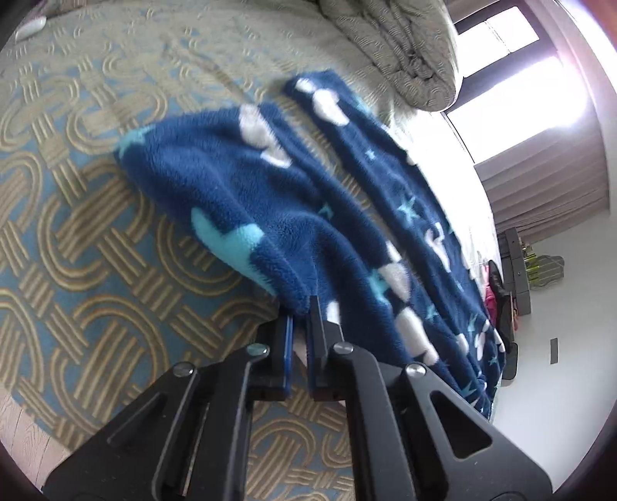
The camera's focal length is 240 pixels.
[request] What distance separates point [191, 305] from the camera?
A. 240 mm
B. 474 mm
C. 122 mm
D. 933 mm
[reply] C
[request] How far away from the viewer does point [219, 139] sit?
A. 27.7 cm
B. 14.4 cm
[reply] B
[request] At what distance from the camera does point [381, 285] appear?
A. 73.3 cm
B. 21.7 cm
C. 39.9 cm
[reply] B
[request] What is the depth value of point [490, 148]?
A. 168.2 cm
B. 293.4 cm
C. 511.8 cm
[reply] A
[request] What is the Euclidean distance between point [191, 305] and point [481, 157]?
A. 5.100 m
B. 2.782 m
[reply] B
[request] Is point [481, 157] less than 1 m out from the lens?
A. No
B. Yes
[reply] A
